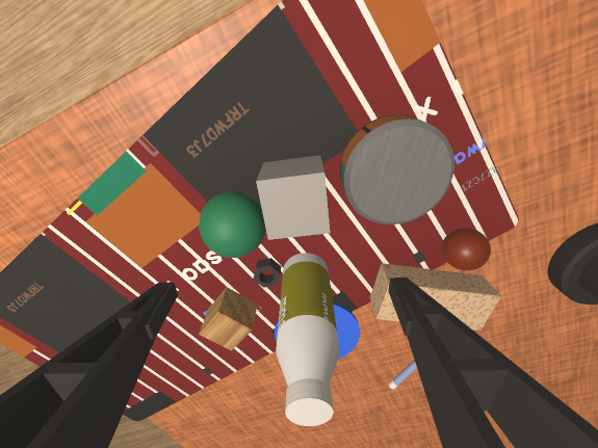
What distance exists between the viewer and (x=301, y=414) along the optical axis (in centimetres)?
18.1

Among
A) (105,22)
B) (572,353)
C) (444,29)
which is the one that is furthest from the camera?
(105,22)

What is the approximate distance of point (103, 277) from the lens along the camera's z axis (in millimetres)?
316

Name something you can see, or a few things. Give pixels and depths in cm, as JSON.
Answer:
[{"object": "bottle", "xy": [307, 339], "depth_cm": 20.5}, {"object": "ball", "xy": [232, 225], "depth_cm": 22.5}, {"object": "can", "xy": [396, 168], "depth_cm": 22.4}, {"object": "block", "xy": [229, 319], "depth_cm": 28.9}, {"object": "box", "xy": [444, 288], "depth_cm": 28.0}, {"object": "cube", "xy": [293, 198], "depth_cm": 21.9}]

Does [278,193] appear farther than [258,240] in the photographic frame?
No

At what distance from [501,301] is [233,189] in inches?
12.56

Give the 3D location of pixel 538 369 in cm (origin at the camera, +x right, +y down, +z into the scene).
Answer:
(31.3, 19.1, 38.3)

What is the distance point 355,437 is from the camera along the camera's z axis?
460 mm

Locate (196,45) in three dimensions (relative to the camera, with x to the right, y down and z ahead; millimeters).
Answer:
(-77, -133, 219)

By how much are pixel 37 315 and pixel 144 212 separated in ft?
0.693

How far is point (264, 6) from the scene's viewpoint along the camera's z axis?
0.208m

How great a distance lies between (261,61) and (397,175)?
0.135 m

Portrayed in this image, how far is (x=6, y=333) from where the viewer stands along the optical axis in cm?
35.6

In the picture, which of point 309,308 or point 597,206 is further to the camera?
point 597,206

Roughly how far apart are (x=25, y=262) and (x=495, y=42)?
47.8 centimetres

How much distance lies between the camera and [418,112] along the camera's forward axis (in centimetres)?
23.8

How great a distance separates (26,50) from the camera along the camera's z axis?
806mm

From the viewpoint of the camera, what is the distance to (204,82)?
0.229 metres
